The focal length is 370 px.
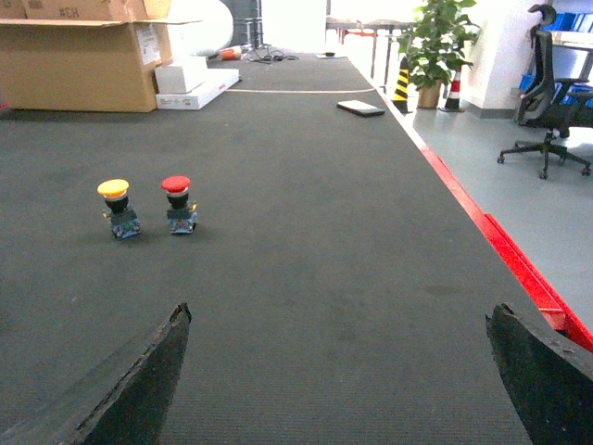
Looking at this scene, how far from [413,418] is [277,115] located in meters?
0.976

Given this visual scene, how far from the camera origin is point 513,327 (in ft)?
0.299

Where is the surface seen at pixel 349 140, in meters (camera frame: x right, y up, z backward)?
(0.117, 0.226, -0.931)

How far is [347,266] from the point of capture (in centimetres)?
47.9

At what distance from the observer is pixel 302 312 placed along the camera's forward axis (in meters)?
0.405

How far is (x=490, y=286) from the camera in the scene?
448mm

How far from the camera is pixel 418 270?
47.3 cm

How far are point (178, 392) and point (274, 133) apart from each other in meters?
0.767

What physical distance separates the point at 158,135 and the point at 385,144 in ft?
1.885

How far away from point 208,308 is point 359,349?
16.8 centimetres

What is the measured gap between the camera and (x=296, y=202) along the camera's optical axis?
0.636 m

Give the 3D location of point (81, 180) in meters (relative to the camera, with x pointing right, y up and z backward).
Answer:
(-0.426, 0.097, -0.713)

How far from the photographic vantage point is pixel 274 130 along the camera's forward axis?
39.47 inches

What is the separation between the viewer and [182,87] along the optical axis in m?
1.159

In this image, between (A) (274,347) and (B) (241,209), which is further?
(B) (241,209)

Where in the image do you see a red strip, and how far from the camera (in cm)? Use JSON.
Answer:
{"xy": [519, 268], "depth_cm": 48.5}

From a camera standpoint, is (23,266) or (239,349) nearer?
(239,349)

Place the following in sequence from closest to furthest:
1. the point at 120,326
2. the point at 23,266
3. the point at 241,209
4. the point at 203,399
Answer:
the point at 203,399, the point at 120,326, the point at 23,266, the point at 241,209
